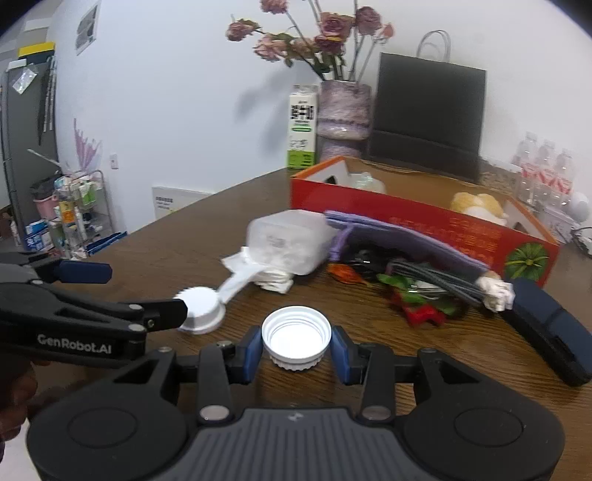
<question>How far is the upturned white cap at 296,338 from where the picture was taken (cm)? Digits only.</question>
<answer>14.3</answer>
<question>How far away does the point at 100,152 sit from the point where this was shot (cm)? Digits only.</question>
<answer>126.4</answer>
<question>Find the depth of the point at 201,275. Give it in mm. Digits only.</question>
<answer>261</answer>
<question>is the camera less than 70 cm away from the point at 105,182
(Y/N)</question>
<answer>N.</answer>
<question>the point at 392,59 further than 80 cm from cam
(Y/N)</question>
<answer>N.</answer>
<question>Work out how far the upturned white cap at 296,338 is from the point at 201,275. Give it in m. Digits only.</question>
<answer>0.153</answer>
